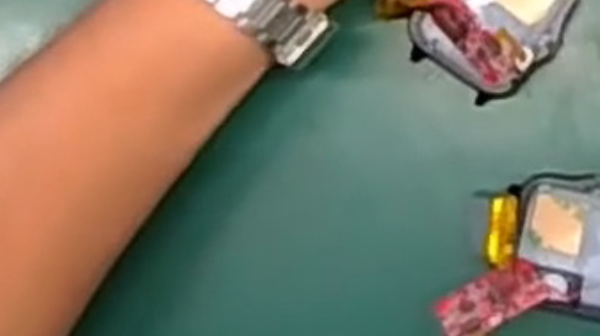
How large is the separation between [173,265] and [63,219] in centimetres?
5.7

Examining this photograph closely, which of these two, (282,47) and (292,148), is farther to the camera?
(292,148)

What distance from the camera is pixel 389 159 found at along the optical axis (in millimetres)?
375

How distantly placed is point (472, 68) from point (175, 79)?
8.7cm

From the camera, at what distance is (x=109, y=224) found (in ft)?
1.131

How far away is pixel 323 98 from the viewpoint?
0.374 meters

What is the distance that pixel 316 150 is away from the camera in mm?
377

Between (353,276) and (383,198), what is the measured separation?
25mm

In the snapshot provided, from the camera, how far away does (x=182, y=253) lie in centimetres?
38.0

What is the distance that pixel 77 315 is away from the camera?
0.362m

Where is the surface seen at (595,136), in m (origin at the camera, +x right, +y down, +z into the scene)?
(0.085, -0.009, 0.358)

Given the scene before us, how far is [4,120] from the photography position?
0.328 meters

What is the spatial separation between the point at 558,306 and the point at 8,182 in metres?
0.153

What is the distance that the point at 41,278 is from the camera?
1.106 feet

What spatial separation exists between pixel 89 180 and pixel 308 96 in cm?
7.7

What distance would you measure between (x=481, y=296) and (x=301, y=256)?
0.194 ft

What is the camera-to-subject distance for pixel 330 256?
1.249 feet

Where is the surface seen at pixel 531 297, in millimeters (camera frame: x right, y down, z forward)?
(64, 36, 347)

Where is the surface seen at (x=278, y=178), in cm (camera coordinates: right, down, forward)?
(-0.6, 0.3, 37.9)

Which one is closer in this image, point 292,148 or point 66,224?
point 66,224
